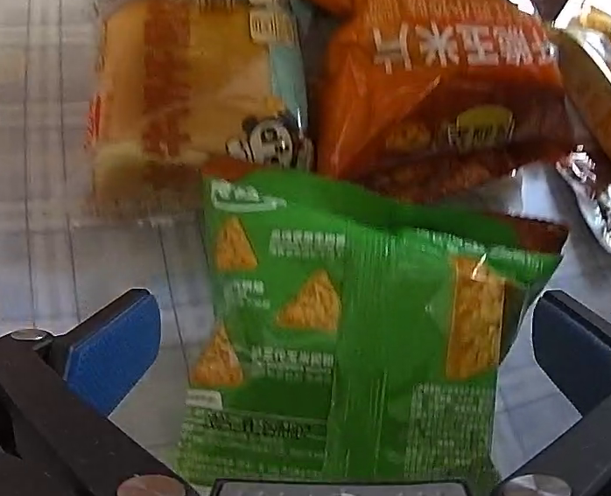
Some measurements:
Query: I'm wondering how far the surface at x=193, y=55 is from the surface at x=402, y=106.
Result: roughly 74 mm
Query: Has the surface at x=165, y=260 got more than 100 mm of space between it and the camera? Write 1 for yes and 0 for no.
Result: 1
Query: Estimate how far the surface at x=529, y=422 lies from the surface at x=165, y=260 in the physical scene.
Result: Looks like 141 mm.
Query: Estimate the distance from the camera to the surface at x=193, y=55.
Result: About 215 mm.
